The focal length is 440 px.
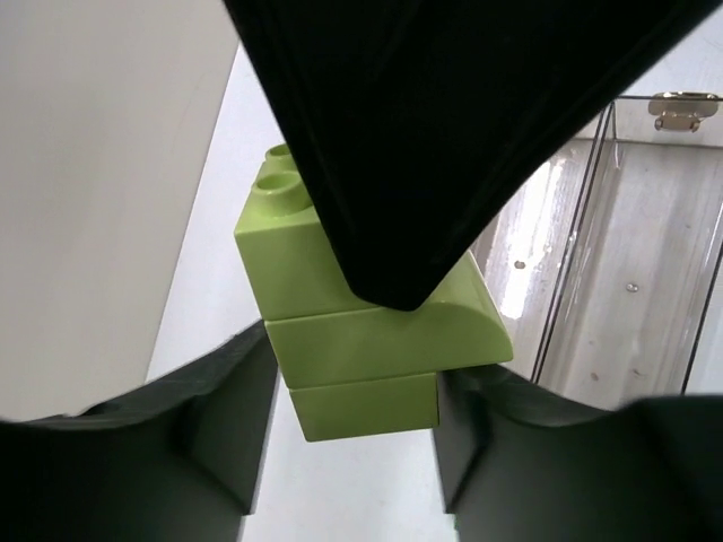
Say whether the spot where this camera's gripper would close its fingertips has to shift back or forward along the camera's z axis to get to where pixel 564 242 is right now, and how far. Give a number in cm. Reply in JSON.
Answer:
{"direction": "forward", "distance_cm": 19.6}

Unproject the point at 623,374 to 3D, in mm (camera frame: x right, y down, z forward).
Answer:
(185, 69, 313)

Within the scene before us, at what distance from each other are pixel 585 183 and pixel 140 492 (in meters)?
0.363

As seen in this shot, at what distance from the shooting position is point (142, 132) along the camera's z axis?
483 millimetres

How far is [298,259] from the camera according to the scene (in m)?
0.076

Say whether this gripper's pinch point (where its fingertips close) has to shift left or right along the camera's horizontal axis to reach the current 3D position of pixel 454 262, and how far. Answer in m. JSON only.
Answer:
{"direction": "right", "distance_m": 0.020}

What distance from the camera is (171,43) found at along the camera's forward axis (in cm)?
48.6

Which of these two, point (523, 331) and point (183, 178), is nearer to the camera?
point (523, 331)

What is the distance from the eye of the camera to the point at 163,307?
0.562m

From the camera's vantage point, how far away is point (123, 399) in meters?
0.082

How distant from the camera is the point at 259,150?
0.520m

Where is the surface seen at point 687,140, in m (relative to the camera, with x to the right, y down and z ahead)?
(0.228, -0.097, 0.308)

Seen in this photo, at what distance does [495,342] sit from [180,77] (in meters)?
0.536

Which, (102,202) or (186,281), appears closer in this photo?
(102,202)

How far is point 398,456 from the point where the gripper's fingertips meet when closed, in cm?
27.8

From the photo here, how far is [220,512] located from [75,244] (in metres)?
0.455

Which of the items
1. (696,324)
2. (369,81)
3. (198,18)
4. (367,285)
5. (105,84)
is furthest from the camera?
(198,18)

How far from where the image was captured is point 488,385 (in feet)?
0.282

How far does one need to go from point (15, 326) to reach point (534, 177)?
19.68 inches

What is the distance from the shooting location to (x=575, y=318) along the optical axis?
0.334m

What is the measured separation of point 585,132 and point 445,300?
331mm

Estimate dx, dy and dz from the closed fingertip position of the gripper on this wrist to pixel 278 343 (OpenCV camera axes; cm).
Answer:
(-1.1, -0.3, -6.2)

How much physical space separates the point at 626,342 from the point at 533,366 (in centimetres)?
6.7

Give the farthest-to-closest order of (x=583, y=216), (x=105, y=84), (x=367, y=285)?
(x=105, y=84), (x=583, y=216), (x=367, y=285)

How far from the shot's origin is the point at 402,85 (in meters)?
0.052

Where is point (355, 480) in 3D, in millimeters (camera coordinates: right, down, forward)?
(-9, 186, 403)

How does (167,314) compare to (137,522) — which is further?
(167,314)
